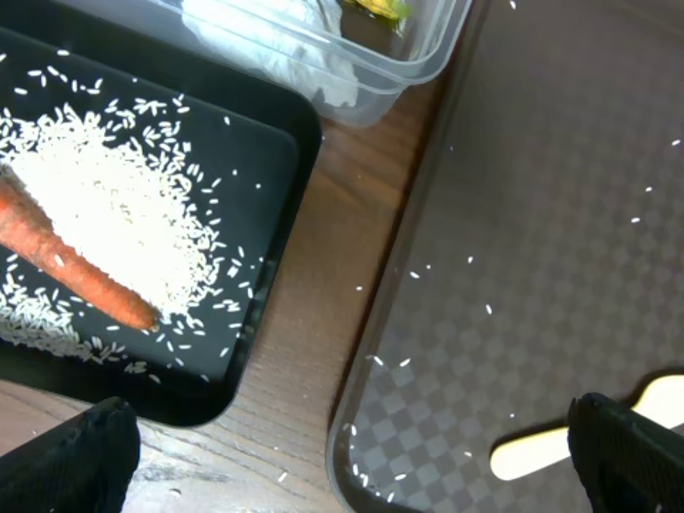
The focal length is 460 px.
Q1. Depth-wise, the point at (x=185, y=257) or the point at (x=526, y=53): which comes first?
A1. Going with the point at (x=185, y=257).

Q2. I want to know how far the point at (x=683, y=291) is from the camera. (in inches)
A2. Maybe 12.6 inches.

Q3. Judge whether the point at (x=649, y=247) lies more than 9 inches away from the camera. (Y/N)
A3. Y

